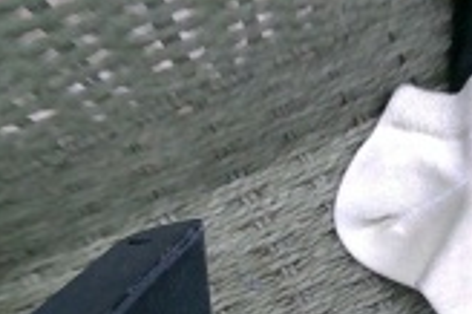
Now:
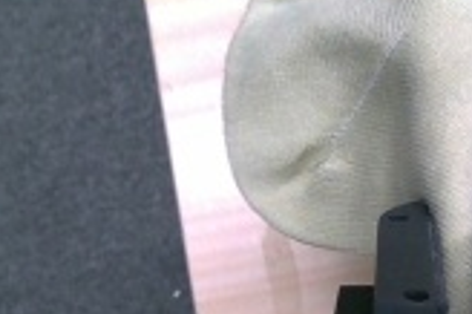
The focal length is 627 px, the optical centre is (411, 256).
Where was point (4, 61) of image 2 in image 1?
out of view
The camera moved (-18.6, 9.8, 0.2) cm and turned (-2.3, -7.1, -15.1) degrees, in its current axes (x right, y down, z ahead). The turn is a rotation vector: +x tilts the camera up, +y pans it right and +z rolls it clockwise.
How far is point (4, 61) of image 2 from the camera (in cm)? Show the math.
Same point in image 1: out of view, so can't triangulate
Depth by eye ≈ 87.6 cm
